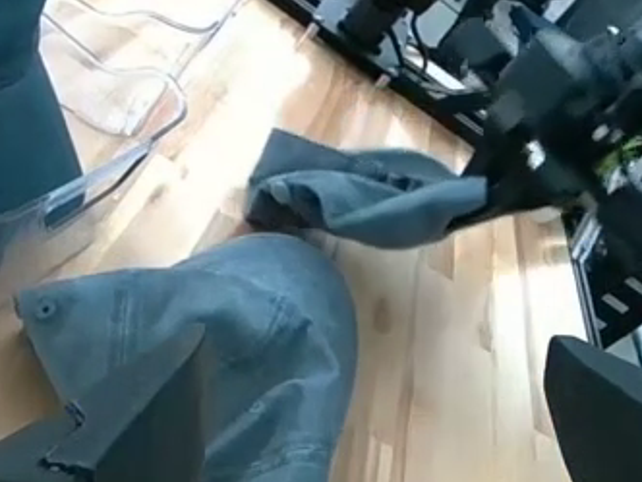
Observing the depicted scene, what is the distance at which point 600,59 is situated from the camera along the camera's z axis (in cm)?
35.8

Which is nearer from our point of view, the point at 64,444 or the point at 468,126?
the point at 64,444

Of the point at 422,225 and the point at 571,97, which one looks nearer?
the point at 571,97

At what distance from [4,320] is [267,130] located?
1.045ft

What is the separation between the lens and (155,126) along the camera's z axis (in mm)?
498

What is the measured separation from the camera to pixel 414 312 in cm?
52.7

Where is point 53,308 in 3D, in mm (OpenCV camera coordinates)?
(-119, 30, 283)

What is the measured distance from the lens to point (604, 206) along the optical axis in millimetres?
351

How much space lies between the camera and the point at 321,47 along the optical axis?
2.564ft

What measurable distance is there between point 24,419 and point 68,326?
0.06m

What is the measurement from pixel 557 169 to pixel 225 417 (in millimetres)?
239

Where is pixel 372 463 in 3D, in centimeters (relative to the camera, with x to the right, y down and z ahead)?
(3.3, 14.2, 39.6)

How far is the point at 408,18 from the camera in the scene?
824 millimetres

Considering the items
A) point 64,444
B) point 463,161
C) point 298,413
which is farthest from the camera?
point 463,161

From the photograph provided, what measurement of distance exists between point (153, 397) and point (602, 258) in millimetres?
926

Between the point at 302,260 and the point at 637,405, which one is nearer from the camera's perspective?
the point at 637,405

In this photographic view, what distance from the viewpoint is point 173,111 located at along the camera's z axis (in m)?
0.53

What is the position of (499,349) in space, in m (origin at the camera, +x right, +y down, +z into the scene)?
(0.163, 0.098, 0.560)

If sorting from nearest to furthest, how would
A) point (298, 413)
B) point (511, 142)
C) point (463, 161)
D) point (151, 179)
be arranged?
1. point (298, 413)
2. point (511, 142)
3. point (151, 179)
4. point (463, 161)

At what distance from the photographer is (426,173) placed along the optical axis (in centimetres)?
47.4

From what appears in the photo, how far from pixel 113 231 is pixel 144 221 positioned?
0.083ft

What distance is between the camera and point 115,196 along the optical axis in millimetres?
426

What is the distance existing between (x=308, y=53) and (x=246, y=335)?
1.660ft
